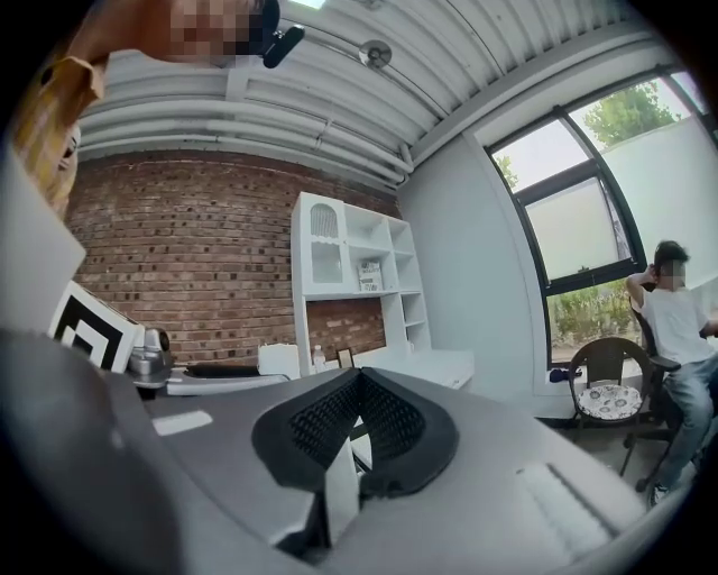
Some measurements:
### How far into the scene is the spot at pixel (291, 171), counting from the camera?
Options: 129.0 cm | 60.2 cm | 276.4 cm
129.0 cm

### distance camera the spot at pixel (386, 149)
Options: 163.1 cm | 84.0 cm
163.1 cm

### Which is nearest the camera out of the spot at pixel (328, 346) and the spot at pixel (233, 303)?
Options: the spot at pixel (233, 303) | the spot at pixel (328, 346)
the spot at pixel (233, 303)

### Looking at this photo, what's the depth of the spot at pixel (248, 239)?
Options: 731.4 cm | 100.1 cm | 376.9 cm | 194.2 cm
100.1 cm

### distance camera the spot at pixel (263, 202)
Options: 53.8 cm | 77.0 cm | 110.3 cm
110.3 cm

### Tell me how far it is between the spot at pixel (386, 149) and the spot at pixel (248, 239).
Options: 173.6 cm | 96.5 cm
173.6 cm

